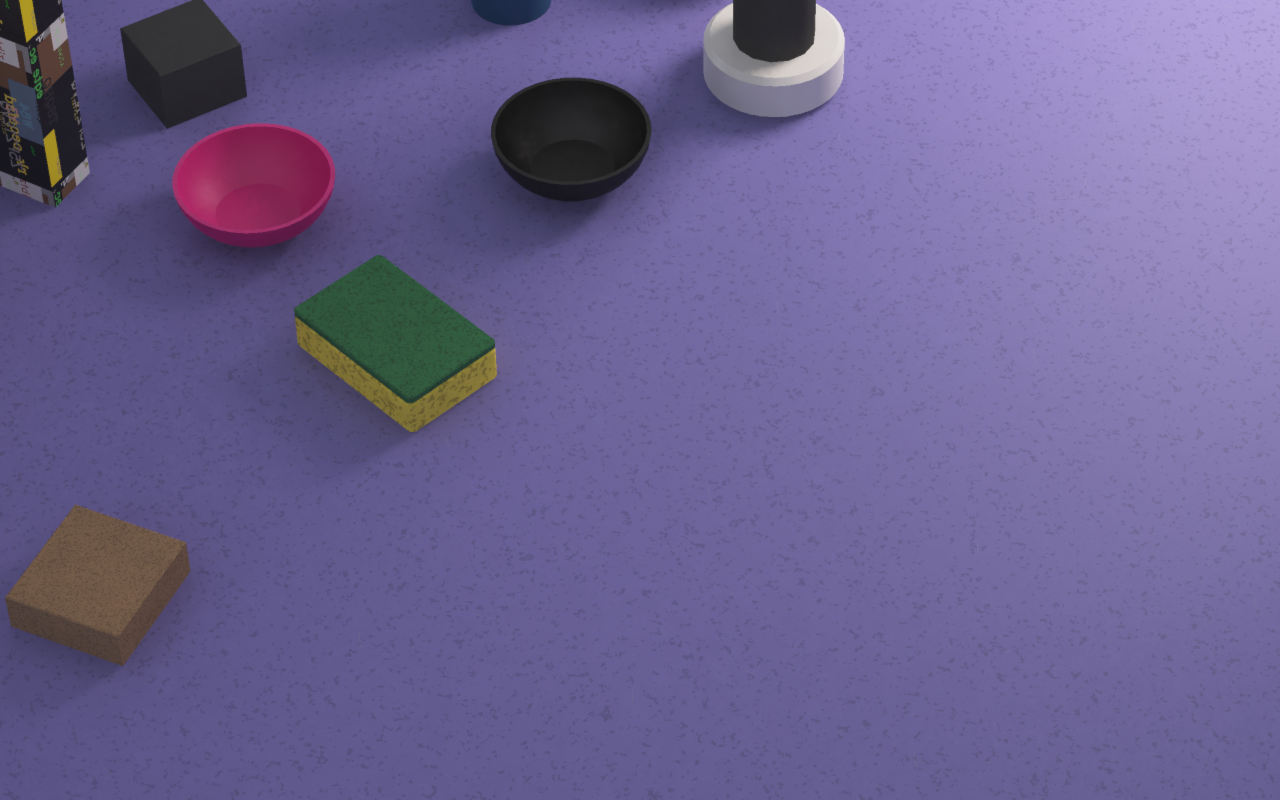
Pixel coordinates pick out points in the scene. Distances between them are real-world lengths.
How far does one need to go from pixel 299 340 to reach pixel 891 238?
38.8 cm

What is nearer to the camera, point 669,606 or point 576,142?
point 669,606

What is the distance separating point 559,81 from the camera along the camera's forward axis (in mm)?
2406

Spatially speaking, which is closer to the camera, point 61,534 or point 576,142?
point 61,534

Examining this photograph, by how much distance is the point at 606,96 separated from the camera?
7.897ft

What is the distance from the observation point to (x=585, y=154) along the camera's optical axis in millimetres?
2405

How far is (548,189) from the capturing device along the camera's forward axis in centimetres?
234.3

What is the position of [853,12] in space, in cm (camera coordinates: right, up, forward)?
(14.7, 26.7, 250.9)

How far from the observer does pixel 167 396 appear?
226.0cm

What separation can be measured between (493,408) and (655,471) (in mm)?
114

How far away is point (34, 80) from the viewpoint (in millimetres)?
2303

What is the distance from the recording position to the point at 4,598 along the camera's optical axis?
2146mm

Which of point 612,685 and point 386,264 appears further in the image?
point 386,264

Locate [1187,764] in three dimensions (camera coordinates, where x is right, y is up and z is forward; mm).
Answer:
(308, -205, 2050)

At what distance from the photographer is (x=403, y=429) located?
2.238 meters

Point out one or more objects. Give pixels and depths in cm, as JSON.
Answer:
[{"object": "bowl", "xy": [571, 137], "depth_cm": 241.5}]

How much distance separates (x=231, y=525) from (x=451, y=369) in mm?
166

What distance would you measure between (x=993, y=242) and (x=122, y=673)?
635 mm
